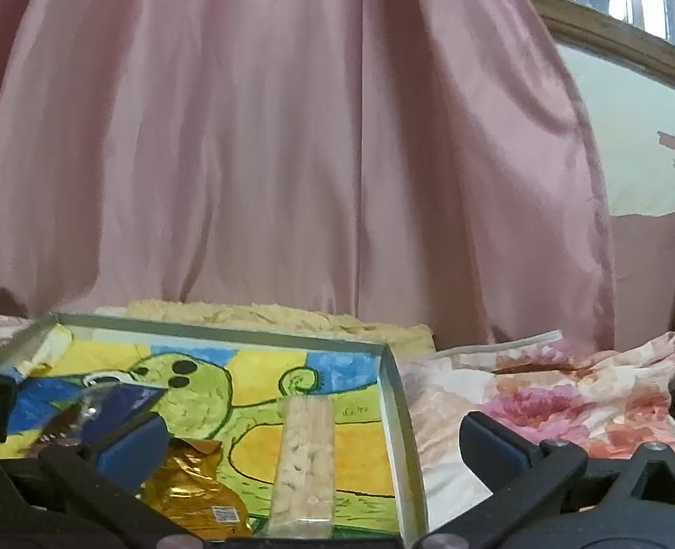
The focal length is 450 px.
> Which one is closer to the lens, the gold foil packet near [193, 485] or the point at [26, 136], in this image? Answer unknown if you can't see it.
The gold foil packet near [193, 485].
> Quick one: depth of the pink curtain near [247, 131]? Answer unknown if you can't see it.
Around 21.1 inches.
